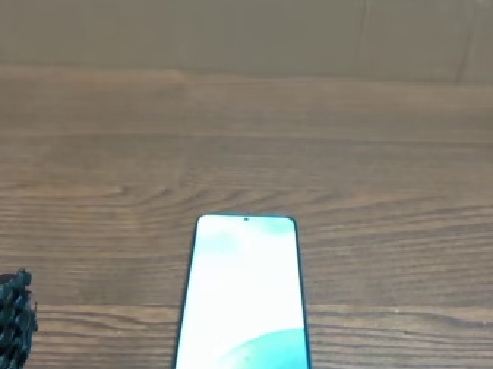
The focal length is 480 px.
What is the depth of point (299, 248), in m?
0.339
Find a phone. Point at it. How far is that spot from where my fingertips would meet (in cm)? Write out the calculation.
Where the fingertips would meet: at (255, 302), depth ≈ 9.5 cm
Phone: at (245, 352), depth ≈ 26.1 cm
Ahead = object depth - fingertip depth = 26.1 - 9.5 = 16.6 cm
Right of the fingertips ≈ -0.8 cm
Down from the fingertips ≈ 8.6 cm
Total distance = sqrt(ahead^2 + right^2 + down^2) = sqrt(16.6^2 + (-0.8)^2 + 8.6^2) = 18.7 cm
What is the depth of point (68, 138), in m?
0.453
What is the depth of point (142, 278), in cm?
31.1
